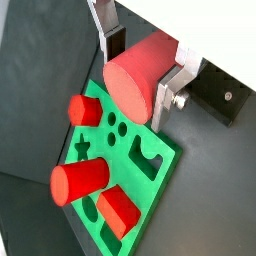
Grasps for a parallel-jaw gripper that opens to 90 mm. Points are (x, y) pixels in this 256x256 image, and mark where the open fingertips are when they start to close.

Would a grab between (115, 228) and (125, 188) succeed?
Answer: Yes

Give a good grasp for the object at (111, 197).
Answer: [[124, 238], [141, 210]]

